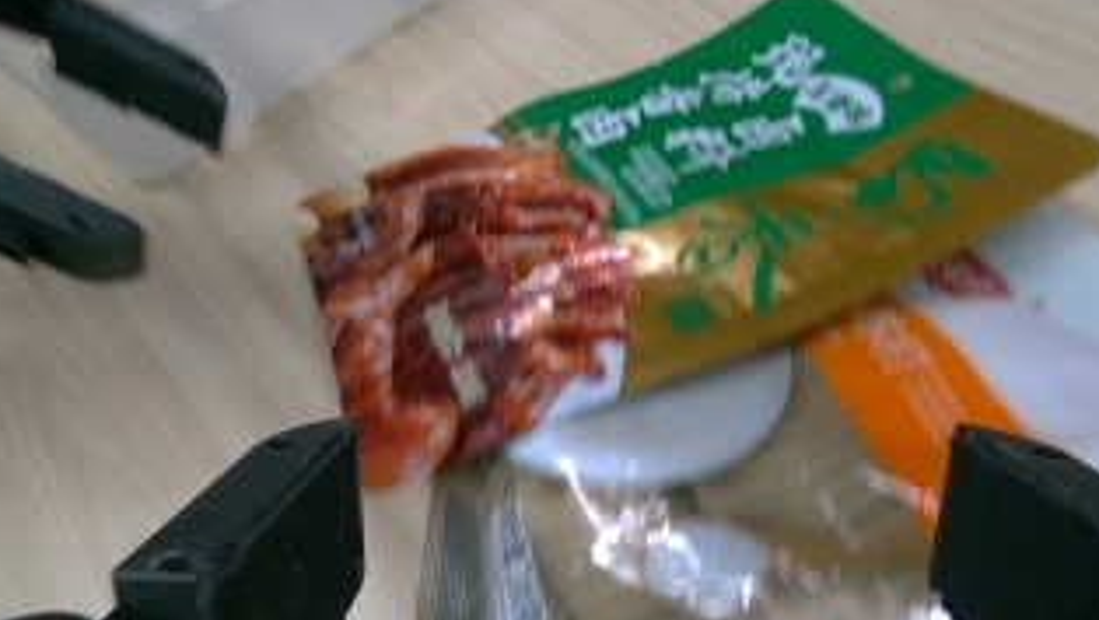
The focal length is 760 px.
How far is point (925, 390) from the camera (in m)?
0.188
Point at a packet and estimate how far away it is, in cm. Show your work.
Position in the image: (554, 264)
Edge pixels: (334, 361), (970, 85)
Apparent size = √((970 - 334)² + (361 - 85)²) = 693 px
True size ≈ 22.4 cm
Depth = focal length × true size / apparent size = 760 × 22.4 / 693 = 24.6 cm
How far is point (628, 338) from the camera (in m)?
0.210
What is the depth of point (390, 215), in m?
0.273
